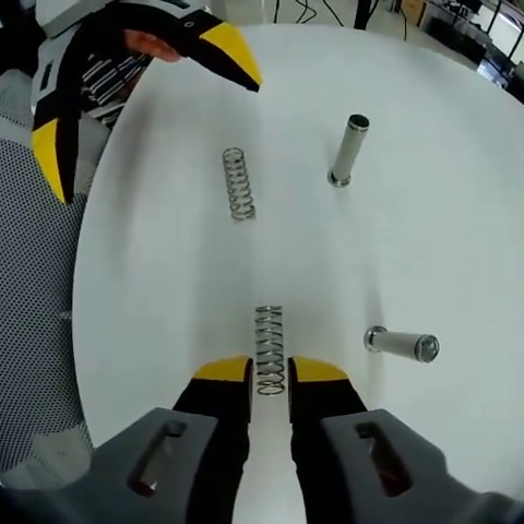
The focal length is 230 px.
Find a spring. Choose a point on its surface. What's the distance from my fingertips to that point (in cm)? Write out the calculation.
Where the fingertips would meet: at (268, 364), depth: about 12.5 cm
Spring: at (269, 316), depth: about 13.0 cm
Forward = object depth - fingertip depth = 13.0 - 12.5 = 0.5 cm
Right of the fingertips: about 0.0 cm
Down from the fingertips: about -2.9 cm
Distance = sqrt(forward^2 + right^2 + down^2) = sqrt(0.5^2 + 0.0^2 + (-2.9)^2) = 2.9 cm
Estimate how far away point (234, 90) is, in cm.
18.7
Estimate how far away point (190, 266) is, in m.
0.142
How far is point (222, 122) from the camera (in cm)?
17.4
